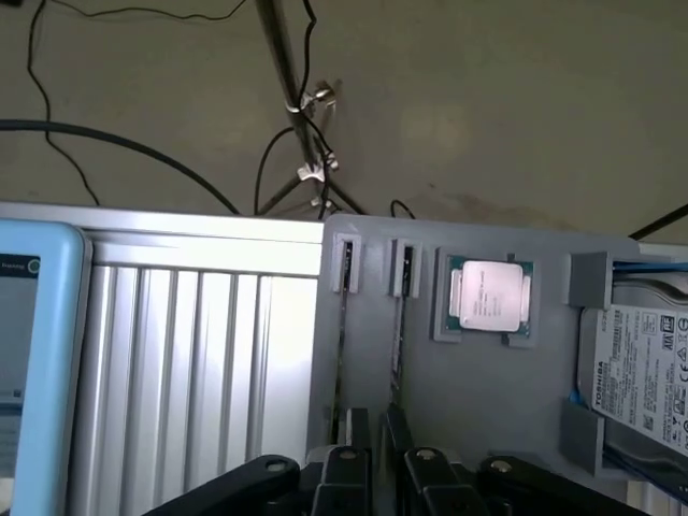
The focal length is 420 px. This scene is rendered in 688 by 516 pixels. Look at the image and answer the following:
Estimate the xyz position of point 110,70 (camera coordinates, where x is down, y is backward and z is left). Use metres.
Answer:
(-0.529, -1.148, 0.639)

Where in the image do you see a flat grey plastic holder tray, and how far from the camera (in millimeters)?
[484,407], 269 millimeters

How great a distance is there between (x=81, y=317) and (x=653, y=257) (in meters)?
0.338

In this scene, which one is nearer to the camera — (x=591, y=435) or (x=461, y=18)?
(x=591, y=435)

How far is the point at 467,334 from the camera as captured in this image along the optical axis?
0.270 metres

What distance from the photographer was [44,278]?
244mm

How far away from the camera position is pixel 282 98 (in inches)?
45.32

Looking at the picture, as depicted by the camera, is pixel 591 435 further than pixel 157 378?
No

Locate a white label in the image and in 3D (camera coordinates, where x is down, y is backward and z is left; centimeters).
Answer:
(645, 367), at (5.2, -20.7, -15.0)

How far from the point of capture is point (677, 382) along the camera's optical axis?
18.8 centimetres

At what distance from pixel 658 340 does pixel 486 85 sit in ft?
3.701

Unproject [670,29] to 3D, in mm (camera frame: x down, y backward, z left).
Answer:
(-662, -1189, -927)

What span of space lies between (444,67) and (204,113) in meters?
0.671

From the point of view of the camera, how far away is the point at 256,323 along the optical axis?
28.0cm

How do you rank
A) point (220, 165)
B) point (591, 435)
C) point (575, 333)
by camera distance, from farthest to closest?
point (220, 165) > point (575, 333) > point (591, 435)

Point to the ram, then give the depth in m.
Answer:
(396, 348), 0.264 m

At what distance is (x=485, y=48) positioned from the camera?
1172 mm

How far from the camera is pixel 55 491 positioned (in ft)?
0.796

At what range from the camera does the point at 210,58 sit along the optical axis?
1.154m
